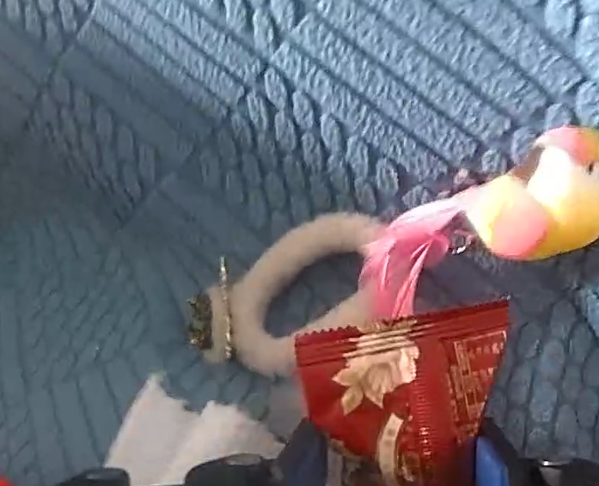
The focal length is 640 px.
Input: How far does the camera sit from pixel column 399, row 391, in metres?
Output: The depth of pixel column 399, row 391 is 0.121m.
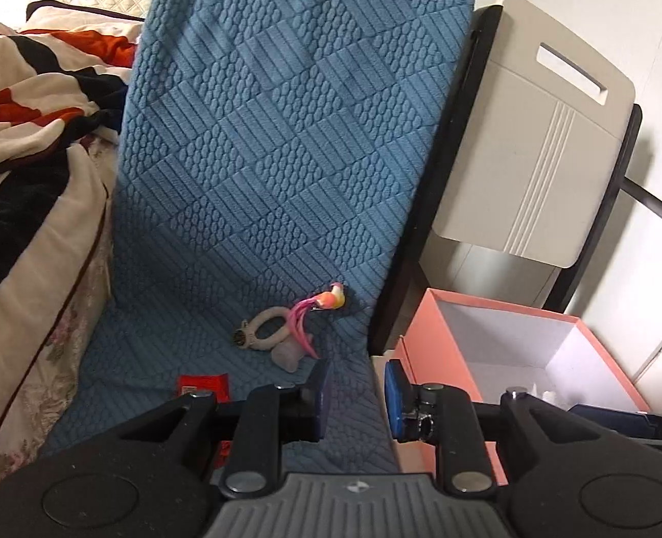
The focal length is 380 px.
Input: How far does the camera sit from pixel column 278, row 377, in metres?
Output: The depth of pixel column 278, row 377 is 0.439m.
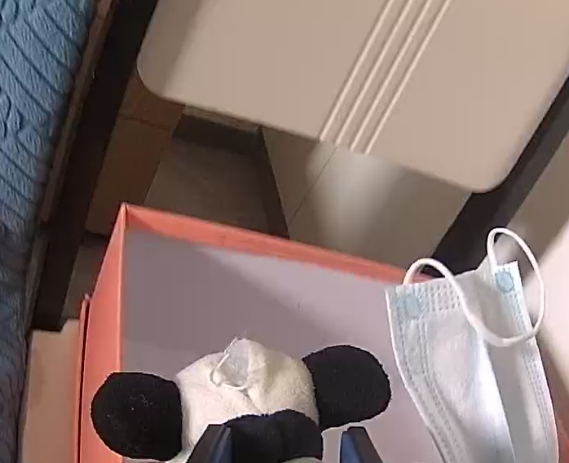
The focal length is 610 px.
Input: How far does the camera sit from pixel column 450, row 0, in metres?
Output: The depth of pixel column 450, row 0 is 0.359m.
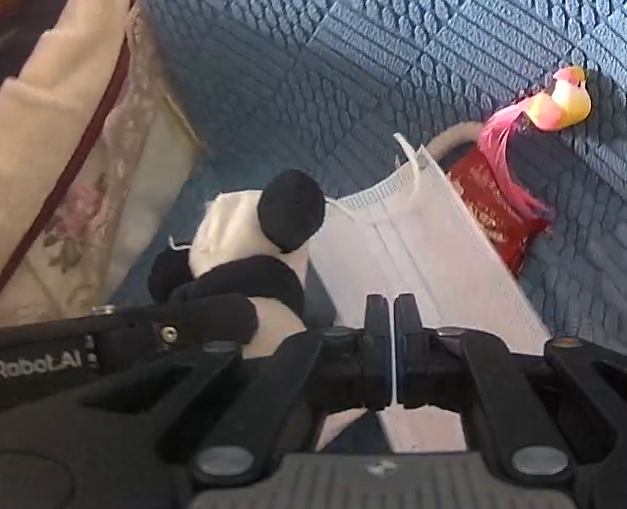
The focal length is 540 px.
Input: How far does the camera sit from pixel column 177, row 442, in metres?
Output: The depth of pixel column 177, row 442 is 0.069m.
